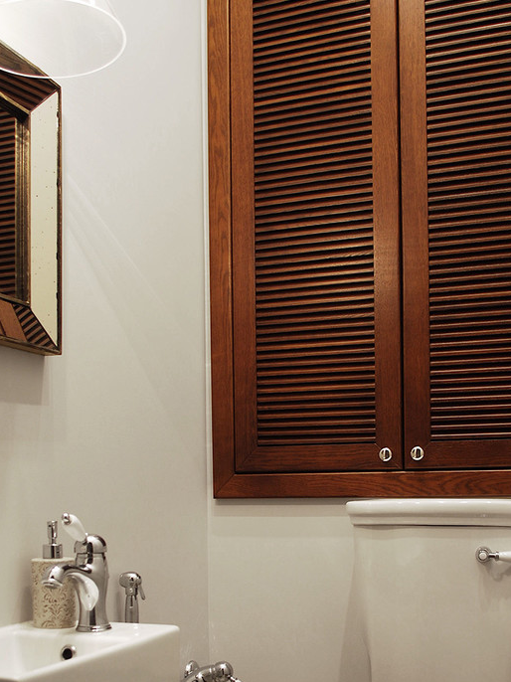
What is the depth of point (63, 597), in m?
1.280
